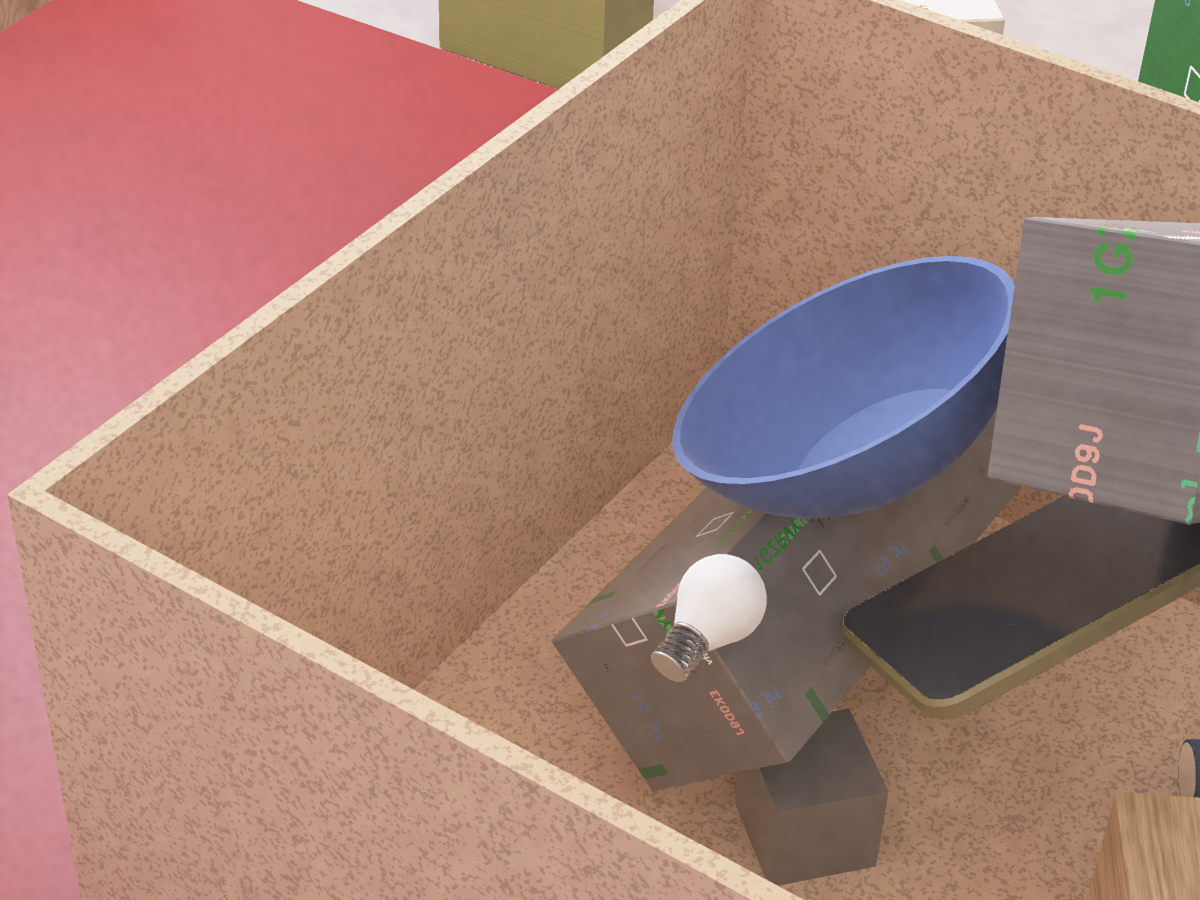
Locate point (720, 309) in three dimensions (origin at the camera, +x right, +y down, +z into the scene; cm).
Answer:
(5.2, -6.1, 99.4)

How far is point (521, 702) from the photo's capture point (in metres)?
0.884

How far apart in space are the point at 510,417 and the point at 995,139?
212 mm

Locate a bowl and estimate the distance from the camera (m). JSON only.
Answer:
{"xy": [853, 391], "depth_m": 0.825}

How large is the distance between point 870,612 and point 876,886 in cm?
10.5

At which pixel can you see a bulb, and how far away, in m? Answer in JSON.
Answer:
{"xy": [710, 613], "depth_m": 0.731}

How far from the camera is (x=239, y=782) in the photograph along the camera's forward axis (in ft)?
2.147

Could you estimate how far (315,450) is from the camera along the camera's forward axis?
0.758m

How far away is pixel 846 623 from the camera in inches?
31.09

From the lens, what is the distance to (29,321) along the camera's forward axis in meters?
1.063

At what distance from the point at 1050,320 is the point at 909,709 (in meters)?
0.247

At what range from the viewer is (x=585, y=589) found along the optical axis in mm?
933

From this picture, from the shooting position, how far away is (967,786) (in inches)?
33.80

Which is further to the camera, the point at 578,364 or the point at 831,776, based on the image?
the point at 578,364

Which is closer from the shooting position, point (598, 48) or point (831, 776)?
point (831, 776)

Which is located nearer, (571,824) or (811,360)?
(571,824)

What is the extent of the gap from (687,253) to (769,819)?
0.828ft

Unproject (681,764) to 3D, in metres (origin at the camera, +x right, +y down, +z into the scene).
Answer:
(0.028, 0.109, 0.799)

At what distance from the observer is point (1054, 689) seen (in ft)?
2.947
